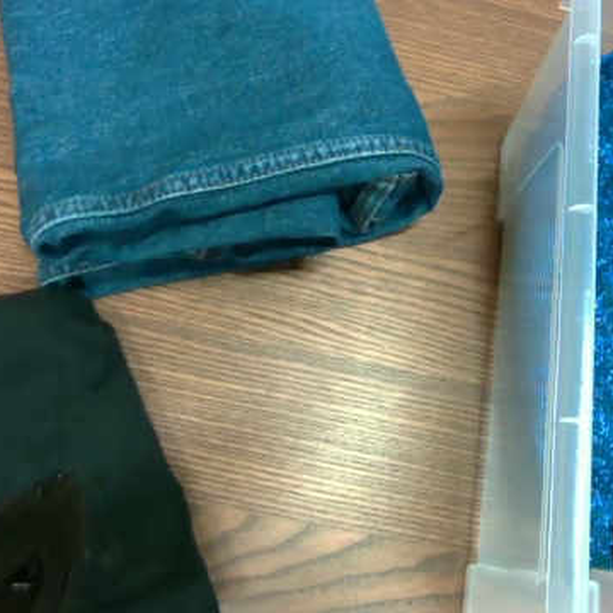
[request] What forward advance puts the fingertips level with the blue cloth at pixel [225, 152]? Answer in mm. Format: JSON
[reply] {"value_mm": 200}
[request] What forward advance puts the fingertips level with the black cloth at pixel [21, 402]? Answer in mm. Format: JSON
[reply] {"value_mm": 139}
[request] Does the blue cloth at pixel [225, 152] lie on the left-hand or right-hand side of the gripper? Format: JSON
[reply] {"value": "left"}
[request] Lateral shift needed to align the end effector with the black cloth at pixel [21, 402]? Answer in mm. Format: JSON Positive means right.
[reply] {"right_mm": -151}
